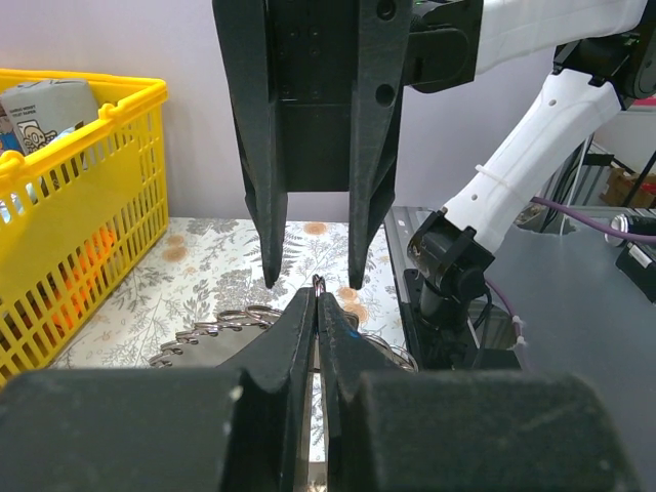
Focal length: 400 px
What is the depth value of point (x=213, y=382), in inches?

1.3

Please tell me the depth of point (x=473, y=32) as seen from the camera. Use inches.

10.6

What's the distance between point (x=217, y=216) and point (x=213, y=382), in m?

0.766

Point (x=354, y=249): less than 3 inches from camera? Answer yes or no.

no

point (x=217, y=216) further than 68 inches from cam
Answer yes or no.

no

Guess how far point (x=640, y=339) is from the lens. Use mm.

517

